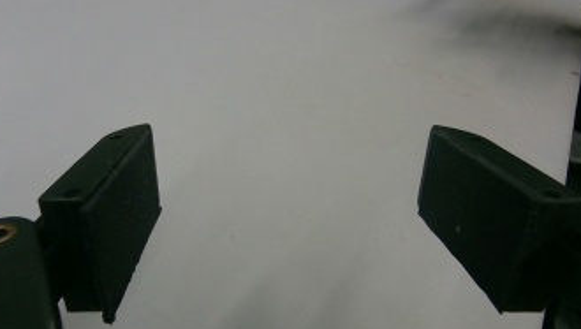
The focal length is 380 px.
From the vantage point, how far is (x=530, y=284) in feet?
0.257

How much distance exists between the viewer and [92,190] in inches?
2.79

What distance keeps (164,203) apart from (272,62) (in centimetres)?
13.7

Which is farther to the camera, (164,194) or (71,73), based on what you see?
(71,73)

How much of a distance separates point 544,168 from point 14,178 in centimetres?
27.1

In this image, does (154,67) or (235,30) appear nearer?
(154,67)

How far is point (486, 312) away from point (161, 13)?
0.934 ft

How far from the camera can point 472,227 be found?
90 mm

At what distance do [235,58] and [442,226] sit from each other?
0.646 ft

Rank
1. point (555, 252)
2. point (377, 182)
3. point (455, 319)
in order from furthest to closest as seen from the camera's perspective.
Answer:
1. point (377, 182)
2. point (455, 319)
3. point (555, 252)

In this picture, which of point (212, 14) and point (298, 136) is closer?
point (298, 136)

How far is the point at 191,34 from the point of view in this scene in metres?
0.274

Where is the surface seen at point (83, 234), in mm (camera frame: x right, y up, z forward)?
(-39, -13, 68)

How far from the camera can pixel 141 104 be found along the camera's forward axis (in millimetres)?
209

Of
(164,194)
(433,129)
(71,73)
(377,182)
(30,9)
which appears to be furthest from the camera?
(30,9)

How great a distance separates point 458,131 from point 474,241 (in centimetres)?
3.1

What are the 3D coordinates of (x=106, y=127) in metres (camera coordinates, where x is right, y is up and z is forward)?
(-0.095, 0.019, 0.191)

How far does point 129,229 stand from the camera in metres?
0.086

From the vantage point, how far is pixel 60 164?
0.556 feet

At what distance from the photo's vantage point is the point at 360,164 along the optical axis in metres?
0.201

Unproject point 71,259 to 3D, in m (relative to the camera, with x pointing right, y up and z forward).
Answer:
(-0.042, -0.018, 0.070)

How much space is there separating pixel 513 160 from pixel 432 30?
28.3 cm

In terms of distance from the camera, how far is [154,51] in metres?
0.250
